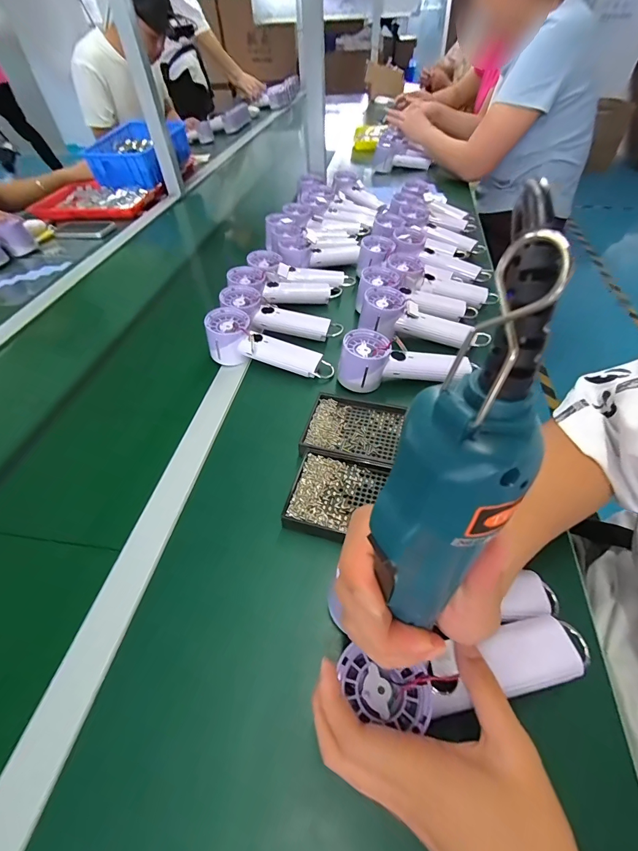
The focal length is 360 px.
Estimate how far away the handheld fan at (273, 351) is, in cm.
53.4
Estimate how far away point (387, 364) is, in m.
0.456
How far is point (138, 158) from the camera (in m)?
1.019
